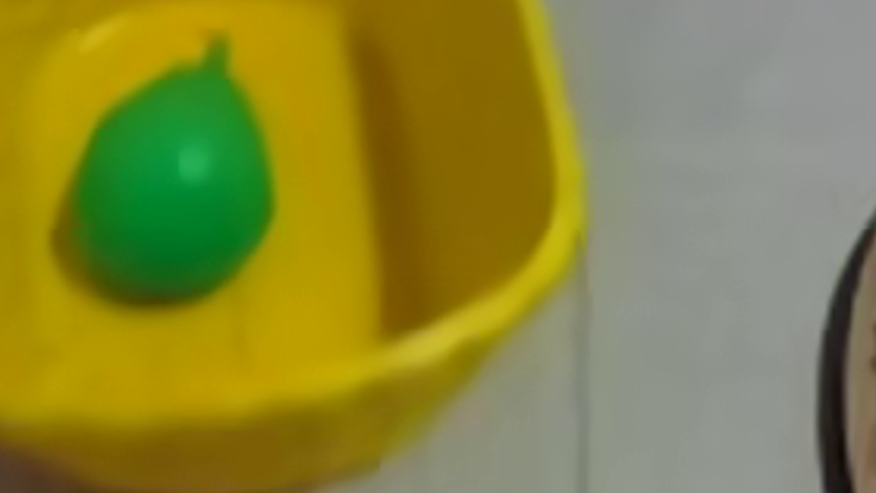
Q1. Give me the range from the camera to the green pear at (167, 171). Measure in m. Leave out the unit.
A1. 0.362

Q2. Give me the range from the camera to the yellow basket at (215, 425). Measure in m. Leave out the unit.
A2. 0.276

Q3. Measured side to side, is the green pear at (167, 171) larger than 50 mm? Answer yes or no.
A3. yes

